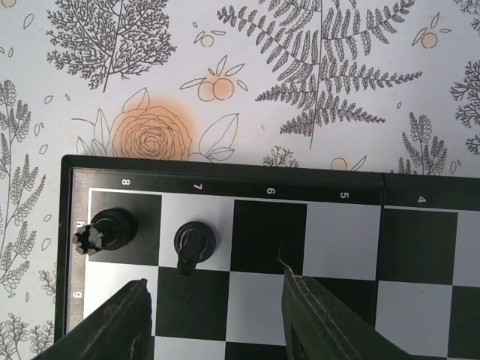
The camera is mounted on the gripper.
Side of the chessboard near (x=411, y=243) with respect to the end effector: left or right?
Answer:
right
Give me the range from the camera to the chessboard. (Unit: centimetres)
Answer:
13.8
